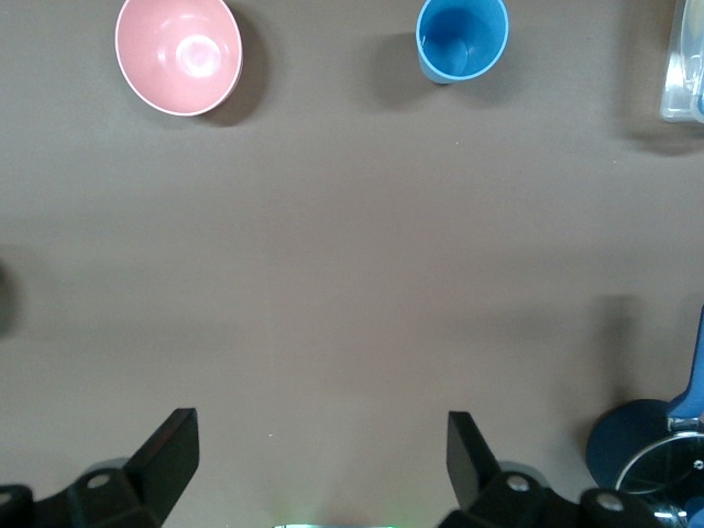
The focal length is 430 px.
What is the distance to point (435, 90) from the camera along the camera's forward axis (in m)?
0.499

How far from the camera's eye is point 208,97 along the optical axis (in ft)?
1.625

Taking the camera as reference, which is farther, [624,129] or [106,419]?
[106,419]

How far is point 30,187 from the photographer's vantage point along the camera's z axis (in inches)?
21.58

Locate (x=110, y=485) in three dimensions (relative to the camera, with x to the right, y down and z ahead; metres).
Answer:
(-0.060, 0.054, 0.104)

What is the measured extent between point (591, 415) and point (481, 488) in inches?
22.84

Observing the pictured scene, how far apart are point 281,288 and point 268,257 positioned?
0.144 ft

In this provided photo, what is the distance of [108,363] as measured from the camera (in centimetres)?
60.3

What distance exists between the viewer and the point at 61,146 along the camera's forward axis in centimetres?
53.4

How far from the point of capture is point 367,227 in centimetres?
54.0

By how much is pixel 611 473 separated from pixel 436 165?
17.59 inches

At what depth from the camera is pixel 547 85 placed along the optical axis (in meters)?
0.491

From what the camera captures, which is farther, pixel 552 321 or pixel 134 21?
pixel 552 321

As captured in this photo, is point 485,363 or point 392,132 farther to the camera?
point 485,363

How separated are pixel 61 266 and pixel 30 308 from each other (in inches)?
3.22

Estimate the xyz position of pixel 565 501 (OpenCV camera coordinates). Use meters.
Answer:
(0.053, 0.059, 0.106)

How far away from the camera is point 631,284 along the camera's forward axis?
1.776ft
